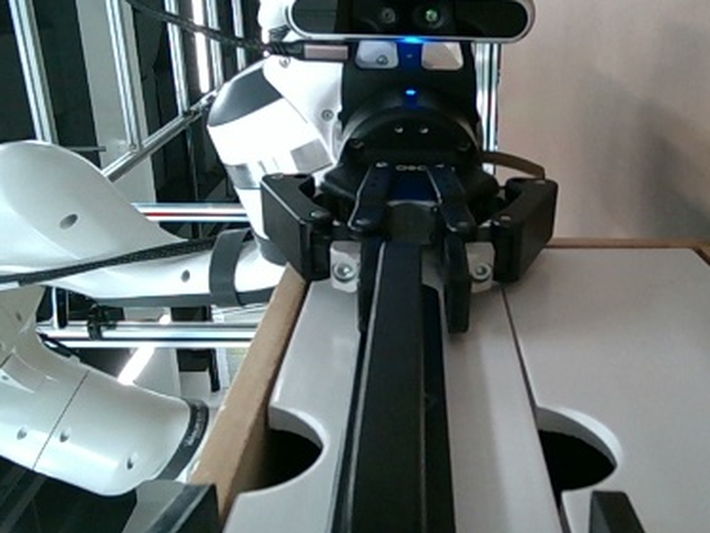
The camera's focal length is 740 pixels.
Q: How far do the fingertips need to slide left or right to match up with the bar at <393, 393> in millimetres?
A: The TCP must translate sideways to align with the bar at <393, 393>, by 3 mm to the left.
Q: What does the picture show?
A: A white robot arm with a black gripper and a camera is positioned at a long black object above a white surface with round cutouts and a brown edge.
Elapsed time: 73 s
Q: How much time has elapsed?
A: 73 seconds have elapsed.
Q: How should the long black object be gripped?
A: Across its narrow width, firmly
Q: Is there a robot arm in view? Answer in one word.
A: Yes
